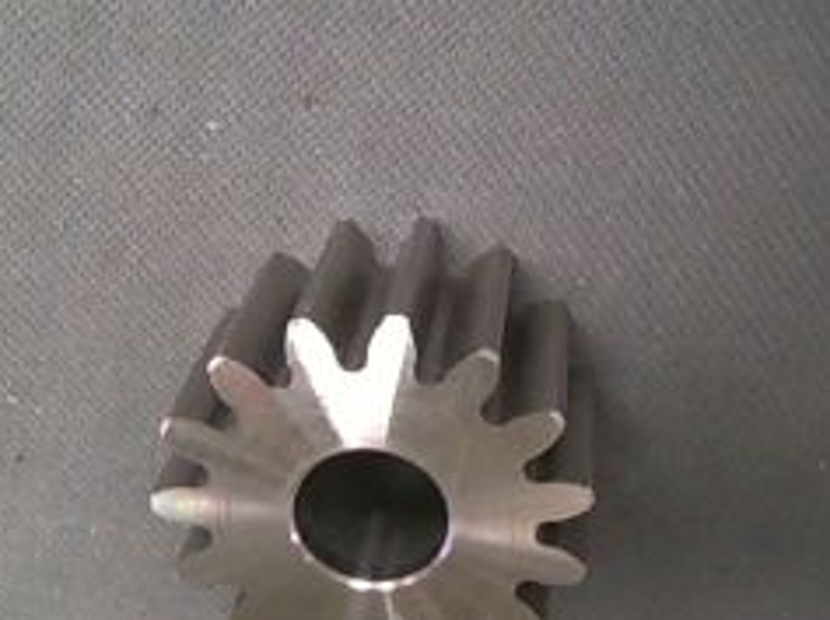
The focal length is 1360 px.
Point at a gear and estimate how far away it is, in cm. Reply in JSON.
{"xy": [390, 499], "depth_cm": 13.6}
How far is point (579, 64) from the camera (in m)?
0.131
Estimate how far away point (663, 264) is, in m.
0.141
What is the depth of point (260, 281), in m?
0.137
